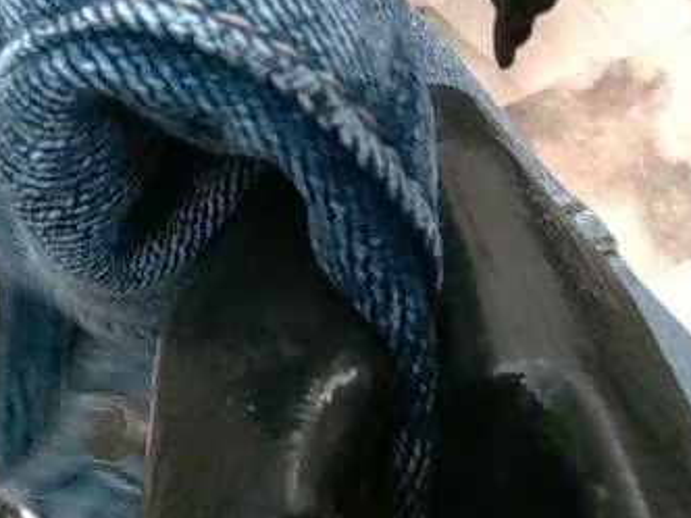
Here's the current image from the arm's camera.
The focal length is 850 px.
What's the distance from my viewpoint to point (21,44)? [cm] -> I'd say 6.0 cm.
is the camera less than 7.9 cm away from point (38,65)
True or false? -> True.
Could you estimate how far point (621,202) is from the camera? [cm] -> Roughly 95.7 cm.
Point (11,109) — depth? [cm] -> The camera is 6.1 cm from point (11,109).
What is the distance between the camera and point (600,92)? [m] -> 1.047 m or so.
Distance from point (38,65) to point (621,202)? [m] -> They're about 0.958 m apart.
